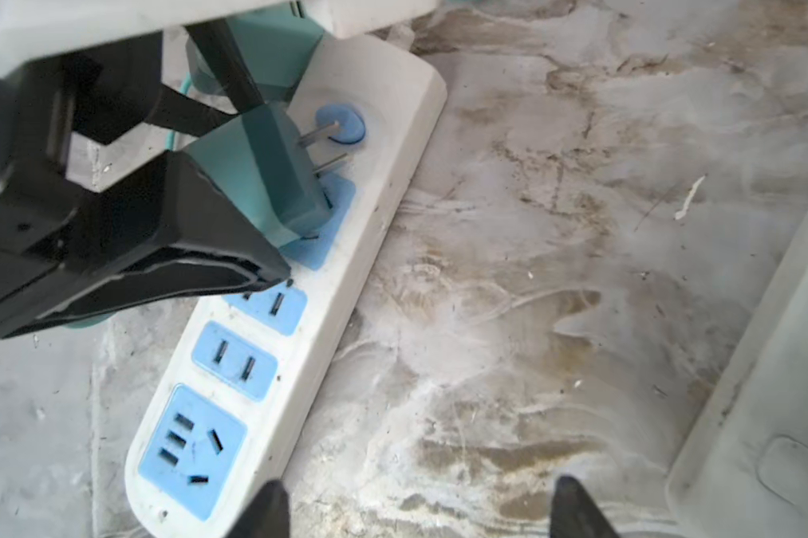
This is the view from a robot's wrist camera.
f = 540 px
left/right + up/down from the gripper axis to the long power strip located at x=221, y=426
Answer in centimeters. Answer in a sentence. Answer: In the gripper frame, pointing the fingers straight at the long power strip located at x=221, y=426 calls for a shift of 7.3 cm to the left and 6.6 cm down.
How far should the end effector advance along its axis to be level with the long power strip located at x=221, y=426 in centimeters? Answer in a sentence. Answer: The long power strip located at x=221, y=426 lies ahead of the gripper tips, along the gripper axis, by 7.6 cm.
